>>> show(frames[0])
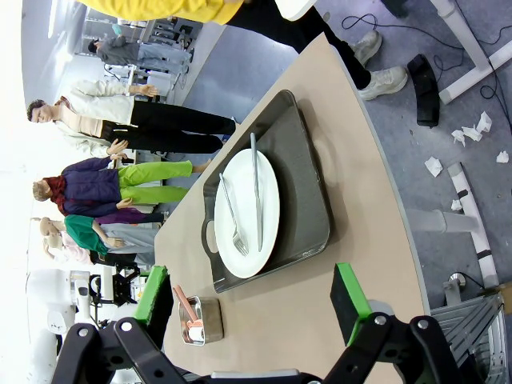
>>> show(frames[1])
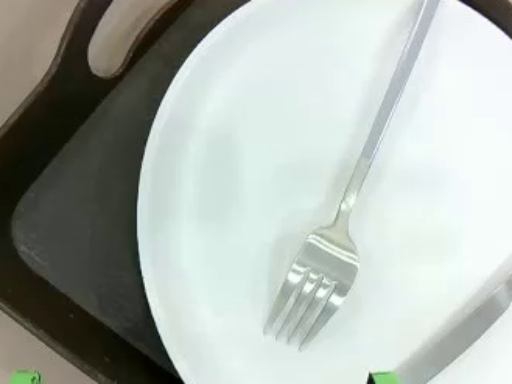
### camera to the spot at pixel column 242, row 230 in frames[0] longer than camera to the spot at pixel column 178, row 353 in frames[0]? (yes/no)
No

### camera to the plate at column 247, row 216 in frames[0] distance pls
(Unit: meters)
0.583 m

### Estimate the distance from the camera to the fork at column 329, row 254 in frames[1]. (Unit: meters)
0.244 m

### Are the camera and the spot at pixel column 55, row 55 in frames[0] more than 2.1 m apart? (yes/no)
Yes

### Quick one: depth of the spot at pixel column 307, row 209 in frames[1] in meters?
0.245 m

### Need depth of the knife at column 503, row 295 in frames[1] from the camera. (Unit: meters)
0.260 m

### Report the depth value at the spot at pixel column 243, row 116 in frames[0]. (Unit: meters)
2.465 m

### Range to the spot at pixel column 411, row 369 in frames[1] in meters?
0.243 m

